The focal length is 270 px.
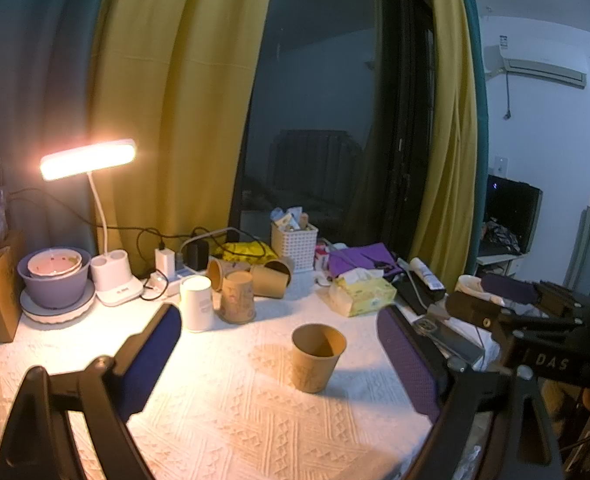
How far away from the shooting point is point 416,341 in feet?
0.281

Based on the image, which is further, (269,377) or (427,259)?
(427,259)

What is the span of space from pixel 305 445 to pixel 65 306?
45.7 centimetres

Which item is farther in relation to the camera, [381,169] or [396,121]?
[381,169]

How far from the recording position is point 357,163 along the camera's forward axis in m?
1.192

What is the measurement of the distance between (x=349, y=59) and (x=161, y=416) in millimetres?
1316

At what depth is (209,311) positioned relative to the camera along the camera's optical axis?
0.432m

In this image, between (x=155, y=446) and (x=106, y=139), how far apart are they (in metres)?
0.492

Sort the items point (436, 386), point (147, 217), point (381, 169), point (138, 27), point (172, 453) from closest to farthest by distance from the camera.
point (436, 386) < point (172, 453) < point (138, 27) < point (147, 217) < point (381, 169)

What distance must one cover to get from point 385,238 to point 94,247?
3.810 feet

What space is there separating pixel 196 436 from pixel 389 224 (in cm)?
116.2

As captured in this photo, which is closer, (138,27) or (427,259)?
(138,27)

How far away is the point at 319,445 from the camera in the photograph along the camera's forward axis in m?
0.246

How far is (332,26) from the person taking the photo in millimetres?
868

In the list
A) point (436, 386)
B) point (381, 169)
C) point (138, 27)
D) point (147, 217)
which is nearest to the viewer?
point (436, 386)

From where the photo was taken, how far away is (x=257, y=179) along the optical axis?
2.730 ft

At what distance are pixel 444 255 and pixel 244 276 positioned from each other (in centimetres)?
99.6

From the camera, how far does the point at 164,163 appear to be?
0.497 meters

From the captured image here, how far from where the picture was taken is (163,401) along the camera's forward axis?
0.875ft

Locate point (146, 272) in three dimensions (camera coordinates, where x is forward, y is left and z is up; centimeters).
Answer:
(53.8, 33.4, -7.5)

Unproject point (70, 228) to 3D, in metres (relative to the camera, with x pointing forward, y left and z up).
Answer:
(0.408, 0.461, 0.022)

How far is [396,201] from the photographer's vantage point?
1.179 metres

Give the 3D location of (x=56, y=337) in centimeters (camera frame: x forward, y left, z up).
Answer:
(29.0, 39.2, -16.6)
